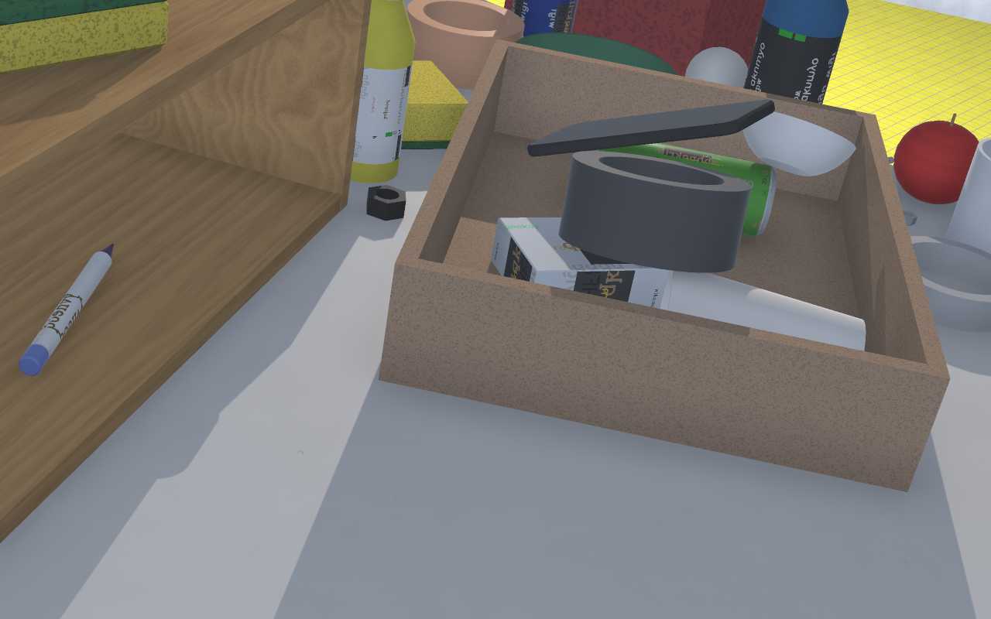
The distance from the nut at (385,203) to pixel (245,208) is 3.8 inches.
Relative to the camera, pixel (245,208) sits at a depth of 36.2 inches.
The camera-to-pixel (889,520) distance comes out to 29.6 inches.
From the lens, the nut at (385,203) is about 37.8 inches away.
